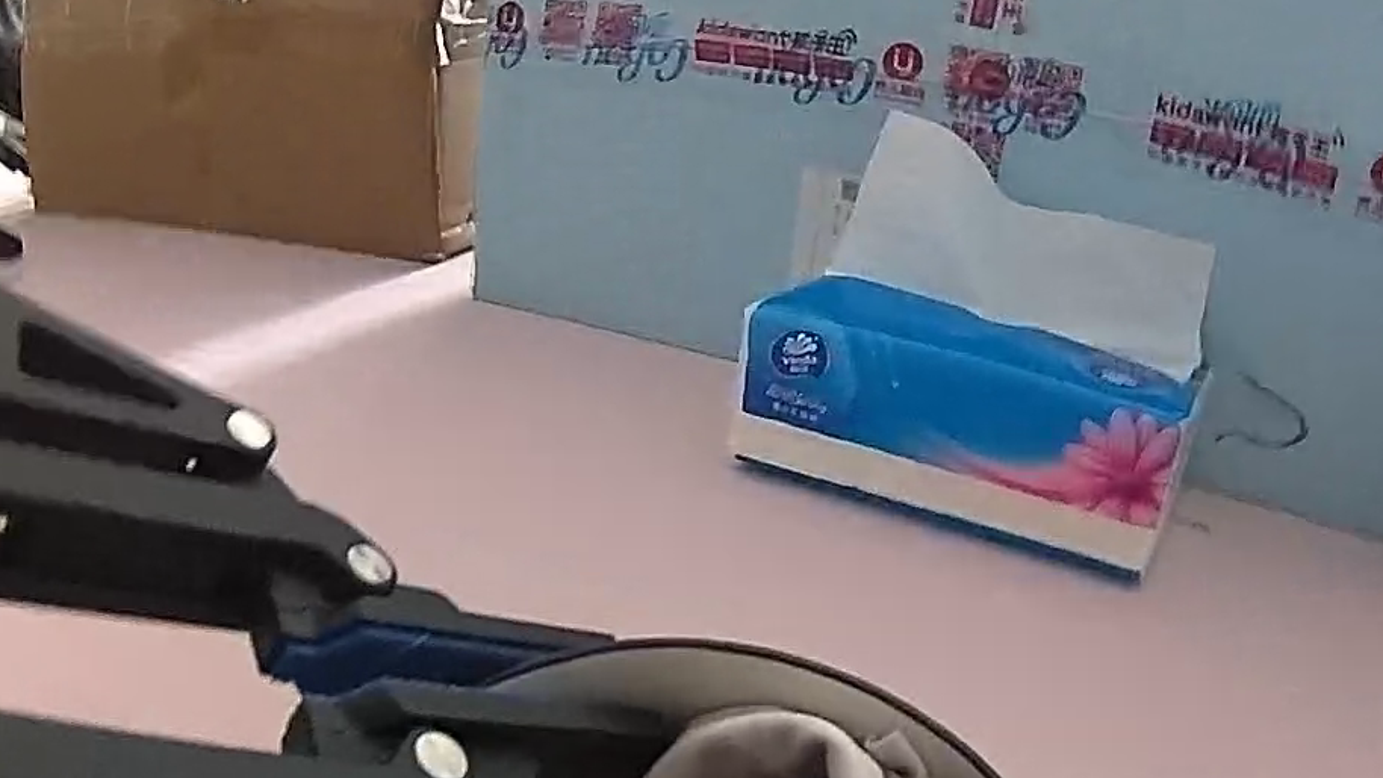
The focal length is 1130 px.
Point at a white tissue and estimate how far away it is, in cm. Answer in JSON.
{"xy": [934, 230], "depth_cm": 41.7}
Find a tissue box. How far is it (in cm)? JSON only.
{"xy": [891, 395], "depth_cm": 38.2}
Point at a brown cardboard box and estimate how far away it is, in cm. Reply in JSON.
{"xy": [303, 108], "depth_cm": 58.8}
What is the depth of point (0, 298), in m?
0.121
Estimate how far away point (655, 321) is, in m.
0.530
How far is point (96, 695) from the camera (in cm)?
25.2
